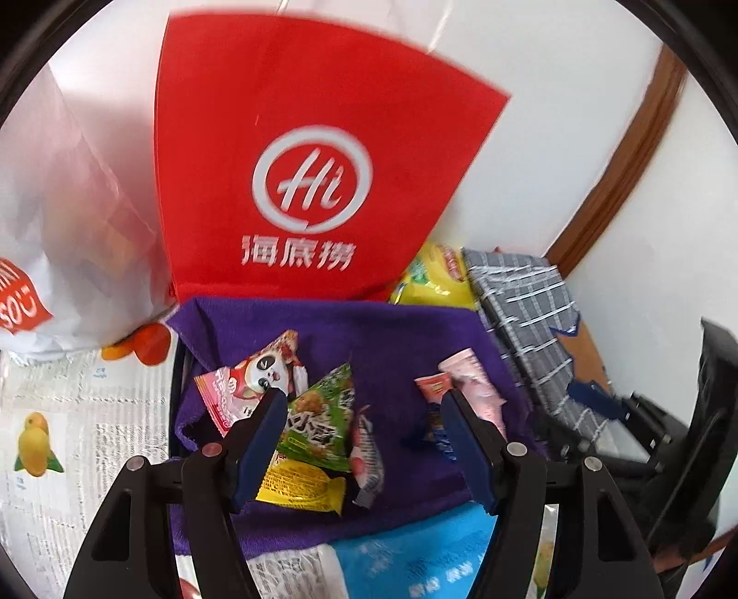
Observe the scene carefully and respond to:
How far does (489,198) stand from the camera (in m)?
0.379

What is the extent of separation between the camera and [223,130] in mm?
128

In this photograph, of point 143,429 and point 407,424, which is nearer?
point 143,429

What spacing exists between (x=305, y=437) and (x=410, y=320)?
18.8cm

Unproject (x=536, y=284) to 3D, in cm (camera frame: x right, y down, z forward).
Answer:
(29.0, -5.9, 41.1)

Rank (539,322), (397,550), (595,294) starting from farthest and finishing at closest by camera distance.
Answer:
1. (595,294)
2. (539,322)
3. (397,550)

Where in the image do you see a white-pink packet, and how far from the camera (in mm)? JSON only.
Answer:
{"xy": [366, 454], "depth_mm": 173}

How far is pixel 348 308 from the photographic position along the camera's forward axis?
0.927 feet

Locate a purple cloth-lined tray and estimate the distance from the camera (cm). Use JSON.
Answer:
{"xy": [383, 331], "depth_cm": 30.6}

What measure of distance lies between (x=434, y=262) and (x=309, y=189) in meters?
0.219

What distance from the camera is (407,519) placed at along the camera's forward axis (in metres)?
0.162

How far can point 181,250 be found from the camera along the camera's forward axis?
0.189 m

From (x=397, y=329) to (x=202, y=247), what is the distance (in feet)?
0.701

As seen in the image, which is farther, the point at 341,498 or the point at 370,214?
the point at 370,214

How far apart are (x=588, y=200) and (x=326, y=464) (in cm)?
65.3

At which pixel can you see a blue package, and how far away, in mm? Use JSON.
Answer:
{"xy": [415, 553], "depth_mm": 130}

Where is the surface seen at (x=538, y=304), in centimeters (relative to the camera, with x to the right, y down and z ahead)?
(28.9, -2.6, 40.6)

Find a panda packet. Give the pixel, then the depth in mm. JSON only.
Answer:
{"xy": [249, 382], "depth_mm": 174}

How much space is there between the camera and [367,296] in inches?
11.48

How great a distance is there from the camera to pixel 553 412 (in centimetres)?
26.0

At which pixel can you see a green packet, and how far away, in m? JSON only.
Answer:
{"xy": [323, 414], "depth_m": 0.175}

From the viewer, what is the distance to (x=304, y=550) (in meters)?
0.156
